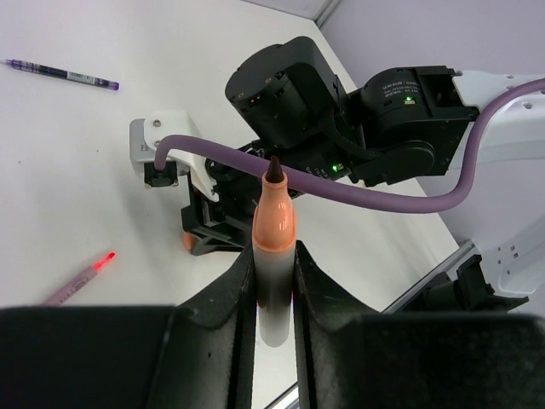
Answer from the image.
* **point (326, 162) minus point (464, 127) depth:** 4.2 cm
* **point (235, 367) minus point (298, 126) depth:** -17.4 cm
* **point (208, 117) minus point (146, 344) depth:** 47.5 cm
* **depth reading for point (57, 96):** 38.7 cm
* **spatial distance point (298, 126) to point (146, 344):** 21.8 cm
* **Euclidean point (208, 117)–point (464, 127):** 37.6 cm
